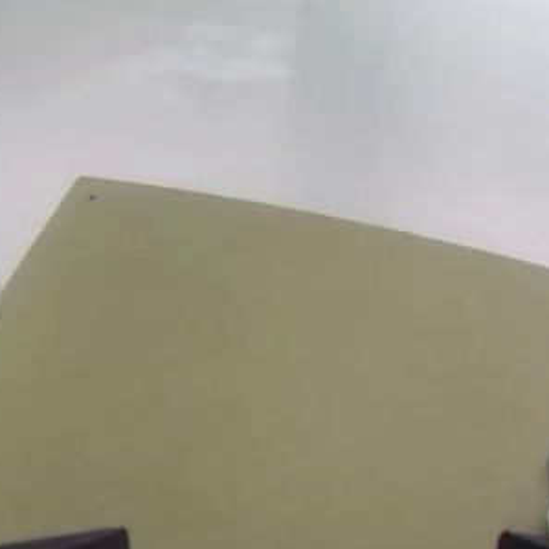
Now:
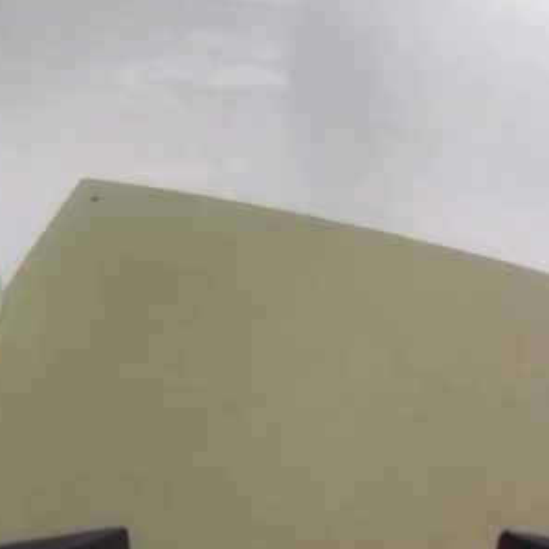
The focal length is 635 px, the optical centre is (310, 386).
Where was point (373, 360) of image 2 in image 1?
[380, 360]
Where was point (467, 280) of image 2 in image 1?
[474, 276]
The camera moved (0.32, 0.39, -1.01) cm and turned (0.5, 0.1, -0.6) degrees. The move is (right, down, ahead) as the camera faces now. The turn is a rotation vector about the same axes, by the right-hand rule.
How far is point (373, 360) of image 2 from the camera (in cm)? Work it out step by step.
In image 1: (380, 360)
Lens distortion: small
Corrected for the turn = (380, 360) rotated by (-0.5, -0.1, 0.6) degrees = (379, 366)
Disparity in x = 379 - 373 = 6 px, too small to triangulate
Depth by eye ≈ 41.4 cm
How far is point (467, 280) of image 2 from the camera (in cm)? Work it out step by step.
In image 1: (474, 276)
Lens distortion: too large to triangulate
Depth by eye ≈ 47.5 cm
